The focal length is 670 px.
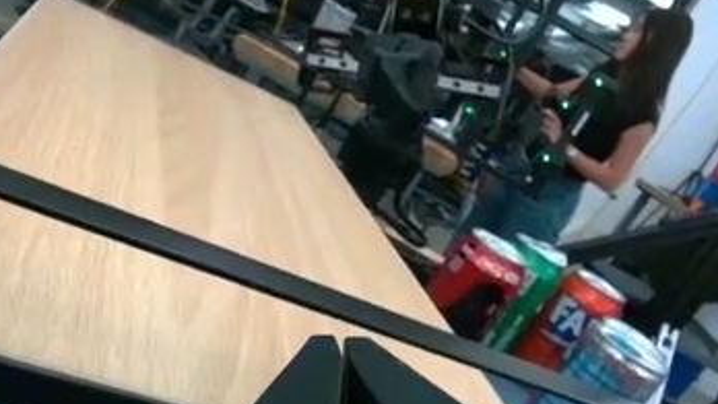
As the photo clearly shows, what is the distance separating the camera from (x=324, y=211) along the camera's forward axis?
33.1cm

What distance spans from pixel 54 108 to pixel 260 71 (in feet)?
5.730

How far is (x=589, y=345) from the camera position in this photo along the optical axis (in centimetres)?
46.9

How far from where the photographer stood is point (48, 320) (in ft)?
0.452

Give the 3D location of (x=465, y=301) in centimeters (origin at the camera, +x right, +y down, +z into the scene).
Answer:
(9.2, 9.0, 60.7)

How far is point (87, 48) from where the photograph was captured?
362mm

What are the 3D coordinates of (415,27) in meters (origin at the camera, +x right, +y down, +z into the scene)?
(0.053, -0.171, 0.684)

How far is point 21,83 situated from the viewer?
10.22 inches

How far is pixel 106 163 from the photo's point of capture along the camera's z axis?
9.24 inches

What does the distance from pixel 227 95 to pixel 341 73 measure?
0.210m

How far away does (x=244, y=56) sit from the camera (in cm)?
197.0

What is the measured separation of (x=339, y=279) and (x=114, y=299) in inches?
4.51

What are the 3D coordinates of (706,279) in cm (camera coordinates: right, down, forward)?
(37.6, 8.7, 77.2)

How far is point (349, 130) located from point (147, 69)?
0.249 meters

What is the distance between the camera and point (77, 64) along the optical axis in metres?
0.326

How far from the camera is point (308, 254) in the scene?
0.867ft

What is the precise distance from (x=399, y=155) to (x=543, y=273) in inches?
7.21

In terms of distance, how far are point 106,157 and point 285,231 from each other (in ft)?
0.254
